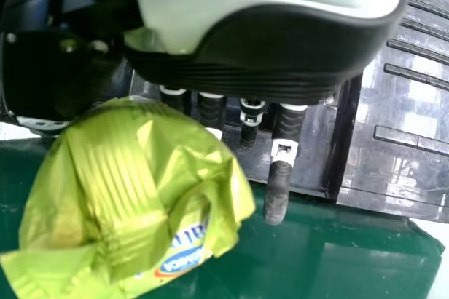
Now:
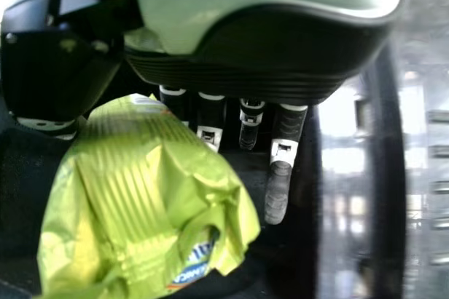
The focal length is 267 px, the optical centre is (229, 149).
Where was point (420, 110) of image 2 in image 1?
out of view
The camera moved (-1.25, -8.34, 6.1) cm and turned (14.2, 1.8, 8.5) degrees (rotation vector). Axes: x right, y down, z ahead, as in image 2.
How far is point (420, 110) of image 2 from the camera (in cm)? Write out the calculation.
Same point in image 1: out of view, so can't triangulate
Depth by eye ≈ 11.4 cm
